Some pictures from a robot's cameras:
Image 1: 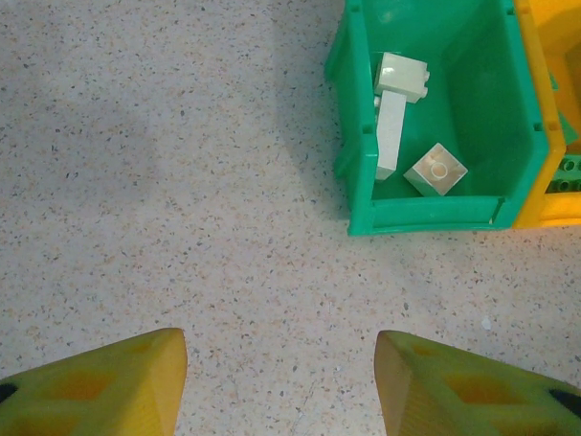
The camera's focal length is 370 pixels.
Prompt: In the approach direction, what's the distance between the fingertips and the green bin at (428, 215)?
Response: around 166 mm

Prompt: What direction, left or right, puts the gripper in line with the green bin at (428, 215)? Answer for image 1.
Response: right

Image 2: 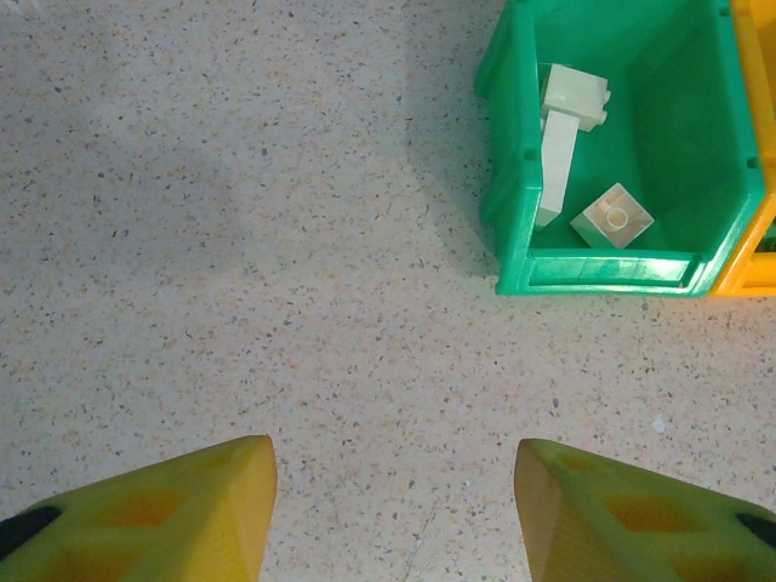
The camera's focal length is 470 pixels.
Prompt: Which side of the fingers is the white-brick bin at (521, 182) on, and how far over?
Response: right: 60 mm

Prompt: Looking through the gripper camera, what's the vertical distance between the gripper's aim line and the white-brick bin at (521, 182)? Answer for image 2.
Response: up: 16 mm

